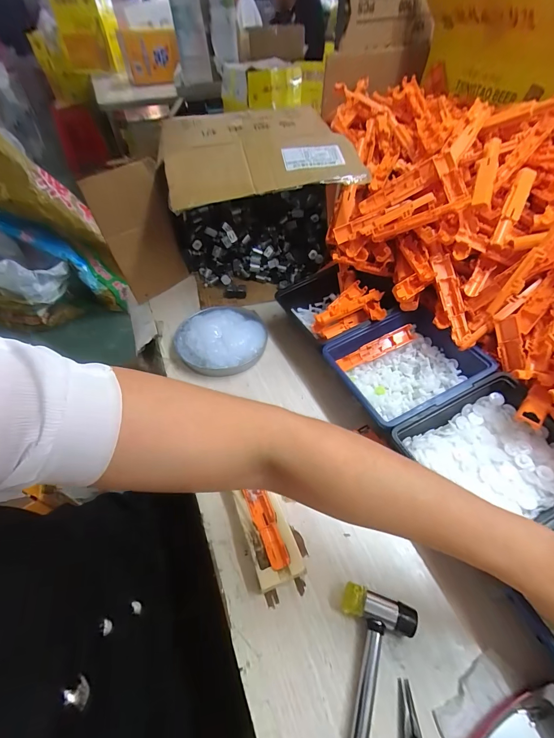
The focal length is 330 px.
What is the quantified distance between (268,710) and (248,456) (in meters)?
0.228

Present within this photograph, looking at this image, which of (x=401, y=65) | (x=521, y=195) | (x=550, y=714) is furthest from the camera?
(x=401, y=65)

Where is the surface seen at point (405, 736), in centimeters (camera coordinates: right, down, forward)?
(9.9, 28.2, 24.9)

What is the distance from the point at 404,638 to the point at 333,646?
0.064m

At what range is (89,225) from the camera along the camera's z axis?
4.783 feet

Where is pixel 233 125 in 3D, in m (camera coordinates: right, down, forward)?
(-0.074, -0.412, 0.550)

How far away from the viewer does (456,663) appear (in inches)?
10.99

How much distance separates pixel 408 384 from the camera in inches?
17.19

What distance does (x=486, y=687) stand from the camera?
0.268 metres

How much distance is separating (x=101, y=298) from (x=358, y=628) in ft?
5.742

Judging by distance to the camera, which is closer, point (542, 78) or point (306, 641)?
point (306, 641)

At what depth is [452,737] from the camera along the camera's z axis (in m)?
0.249

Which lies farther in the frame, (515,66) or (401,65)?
(401,65)

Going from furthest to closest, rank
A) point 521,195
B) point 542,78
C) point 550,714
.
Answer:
1. point 542,78
2. point 521,195
3. point 550,714

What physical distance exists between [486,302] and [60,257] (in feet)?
5.584

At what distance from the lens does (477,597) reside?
0.308 m

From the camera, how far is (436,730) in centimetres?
25.4

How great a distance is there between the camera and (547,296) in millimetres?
384

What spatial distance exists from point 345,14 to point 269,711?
0.925 m

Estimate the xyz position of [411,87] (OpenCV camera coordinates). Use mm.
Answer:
(232, -485, 561)

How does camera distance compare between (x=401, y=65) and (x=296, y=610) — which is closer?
(x=296, y=610)

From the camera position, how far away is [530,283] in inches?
15.56

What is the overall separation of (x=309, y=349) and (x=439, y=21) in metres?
0.662
